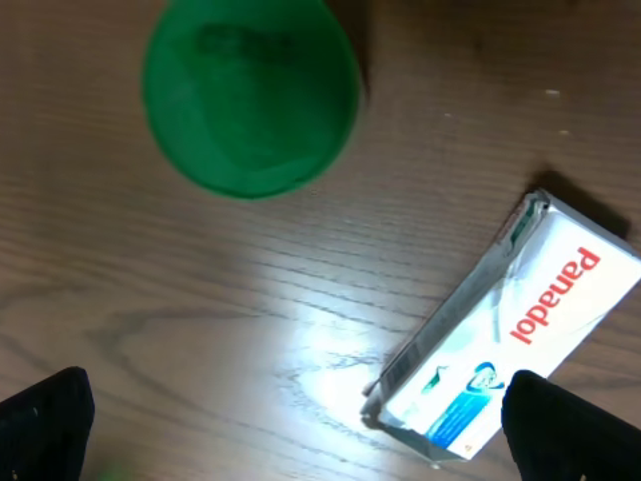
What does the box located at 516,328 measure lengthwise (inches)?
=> 5.1 in
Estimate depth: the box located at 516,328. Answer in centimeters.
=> 18.4 cm
